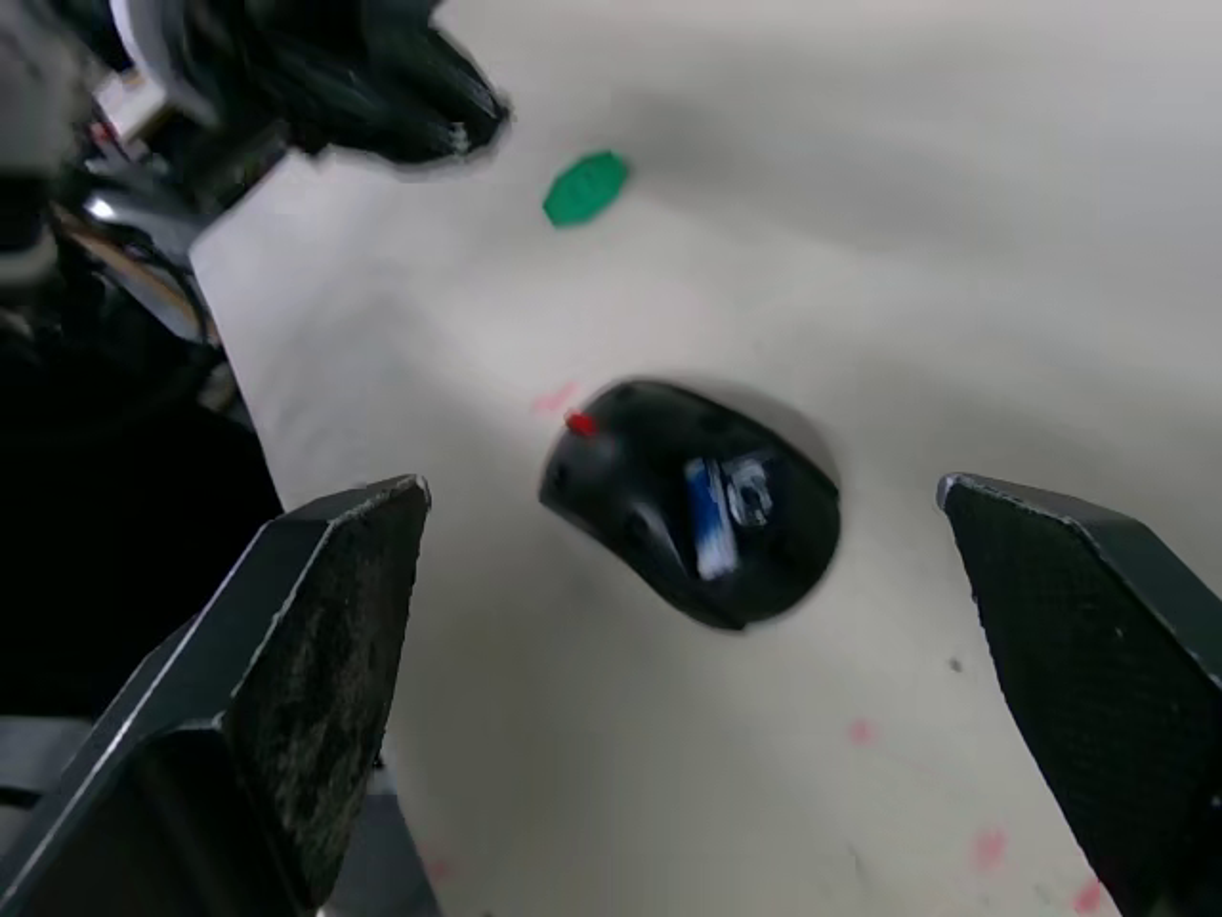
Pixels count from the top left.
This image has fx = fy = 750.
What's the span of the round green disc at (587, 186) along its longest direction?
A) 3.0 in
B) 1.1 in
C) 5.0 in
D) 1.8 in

D)

